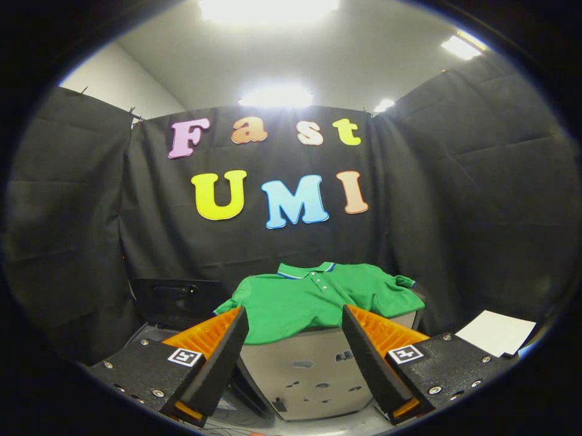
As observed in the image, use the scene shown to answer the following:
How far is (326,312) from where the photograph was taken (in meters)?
0.292

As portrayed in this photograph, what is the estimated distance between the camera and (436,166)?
80.1 cm

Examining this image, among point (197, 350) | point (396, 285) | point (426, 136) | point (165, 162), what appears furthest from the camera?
point (165, 162)

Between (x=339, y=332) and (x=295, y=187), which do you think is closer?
(x=339, y=332)

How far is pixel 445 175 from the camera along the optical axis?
75.5 centimetres

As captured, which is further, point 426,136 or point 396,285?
point 426,136

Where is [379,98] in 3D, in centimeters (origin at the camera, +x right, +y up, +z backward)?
(136.3, 219.8, -235.7)

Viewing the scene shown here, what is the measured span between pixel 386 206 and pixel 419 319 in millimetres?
952

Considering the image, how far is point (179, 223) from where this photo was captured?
0.972m

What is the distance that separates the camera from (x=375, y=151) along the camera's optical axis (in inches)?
47.02

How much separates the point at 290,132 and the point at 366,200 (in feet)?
2.235

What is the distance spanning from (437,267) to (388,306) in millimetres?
800

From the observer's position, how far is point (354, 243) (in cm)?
109.2

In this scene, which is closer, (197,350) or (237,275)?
(197,350)

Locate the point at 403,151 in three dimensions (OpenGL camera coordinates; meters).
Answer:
(0.685, 0.482, -1.018)

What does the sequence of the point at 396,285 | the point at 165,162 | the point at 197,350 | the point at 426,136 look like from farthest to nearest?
the point at 165,162
the point at 426,136
the point at 396,285
the point at 197,350

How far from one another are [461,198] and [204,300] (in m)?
1.164

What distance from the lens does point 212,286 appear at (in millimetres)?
520

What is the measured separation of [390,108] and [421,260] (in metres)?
1.168

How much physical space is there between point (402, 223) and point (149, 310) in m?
1.308

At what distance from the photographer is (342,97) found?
2.453 meters

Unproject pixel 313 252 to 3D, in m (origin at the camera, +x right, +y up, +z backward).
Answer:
(0.121, -0.215, -1.070)

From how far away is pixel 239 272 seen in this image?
101.1 centimetres
